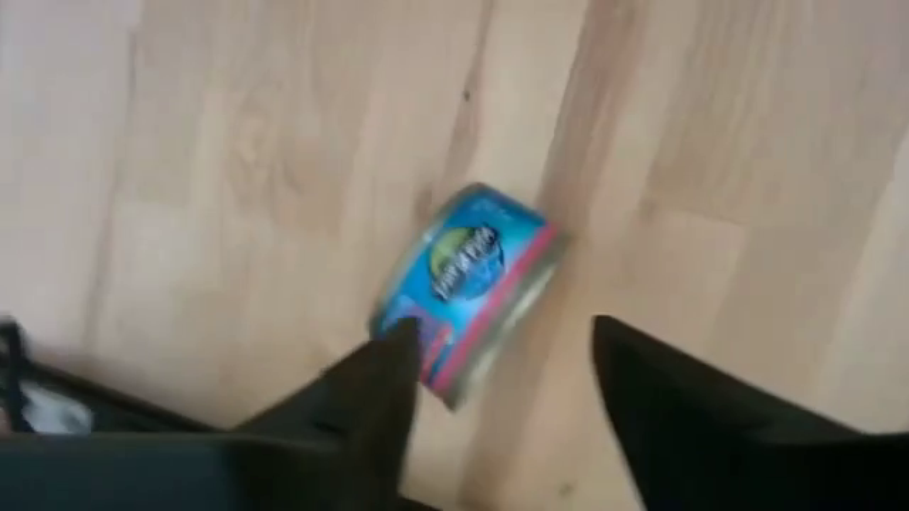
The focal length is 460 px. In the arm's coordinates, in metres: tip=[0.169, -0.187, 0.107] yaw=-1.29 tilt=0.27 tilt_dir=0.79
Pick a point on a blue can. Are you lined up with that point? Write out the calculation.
Blue can: pixel (466, 288)
Going straight down, the gripper lands at: (507, 300)
Gap right in the picture ≈ -0.014 m
Gap up in the picture ≈ 0.004 m
Picture right, in the arm's axes = (cos(yaw), sin(yaw)) = (cos(-1.29), sin(-1.29)) = (0.277, -0.961)
Picture up, in the arm's axes = (-sin(yaw), cos(yaw)) = (0.961, 0.277)
Move = gap right × picture right + gap up × picture up = -0.014 × (0.277, -0.961) + 0.004 × (0.961, 0.277) = (0.000, 0.015) m
New position = tip + move = (0.169, -0.187) + (0.000, 0.015) = (0.169, -0.172) m
Distance to move = √(0.000² + 0.015²) = 0.015 m
Lined up (within 0.02 m)? 0.015 < 0.02, so yes
